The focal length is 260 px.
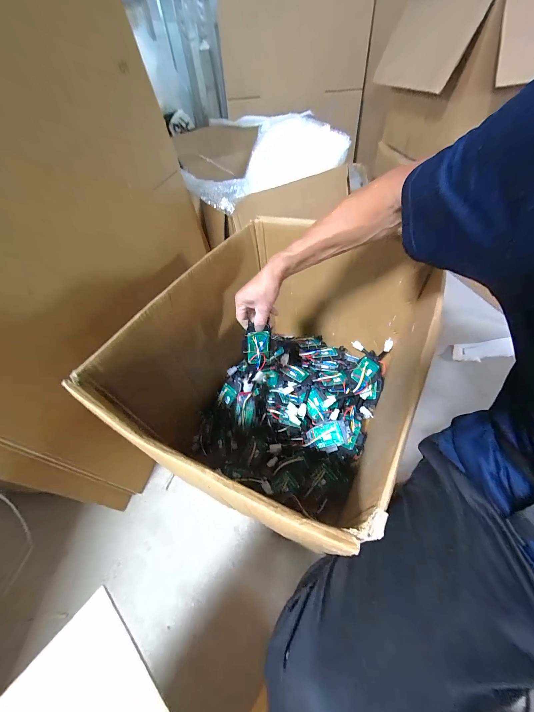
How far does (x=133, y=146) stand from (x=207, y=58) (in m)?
1.723

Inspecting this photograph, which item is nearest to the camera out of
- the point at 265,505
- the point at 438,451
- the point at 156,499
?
the point at 265,505

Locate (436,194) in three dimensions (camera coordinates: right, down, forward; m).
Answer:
(0.200, -0.190, 0.301)

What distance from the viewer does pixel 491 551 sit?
303 mm

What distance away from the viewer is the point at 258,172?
1.184 metres

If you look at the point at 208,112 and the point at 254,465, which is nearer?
the point at 254,465

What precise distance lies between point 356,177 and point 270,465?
5.631 ft

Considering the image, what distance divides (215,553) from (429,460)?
0.548 metres

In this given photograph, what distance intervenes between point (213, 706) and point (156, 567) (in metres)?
0.249

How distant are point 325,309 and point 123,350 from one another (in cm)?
57.5

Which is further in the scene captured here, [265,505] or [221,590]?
[221,590]

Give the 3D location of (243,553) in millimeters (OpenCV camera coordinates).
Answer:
(-59, 491, 635)

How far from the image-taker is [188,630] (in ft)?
1.728

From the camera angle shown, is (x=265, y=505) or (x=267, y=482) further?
(x=267, y=482)

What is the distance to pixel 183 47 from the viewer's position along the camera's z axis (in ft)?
5.190

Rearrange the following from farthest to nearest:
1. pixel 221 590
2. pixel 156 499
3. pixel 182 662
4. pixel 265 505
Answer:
pixel 156 499, pixel 221 590, pixel 182 662, pixel 265 505

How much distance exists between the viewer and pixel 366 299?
0.751 meters

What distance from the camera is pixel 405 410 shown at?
603mm

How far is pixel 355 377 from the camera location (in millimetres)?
723

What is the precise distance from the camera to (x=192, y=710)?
44.9 cm

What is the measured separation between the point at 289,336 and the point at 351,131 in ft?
6.847

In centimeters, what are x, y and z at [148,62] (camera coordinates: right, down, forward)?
(-68.9, -170.0, 148.3)

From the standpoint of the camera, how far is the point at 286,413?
71.5 centimetres
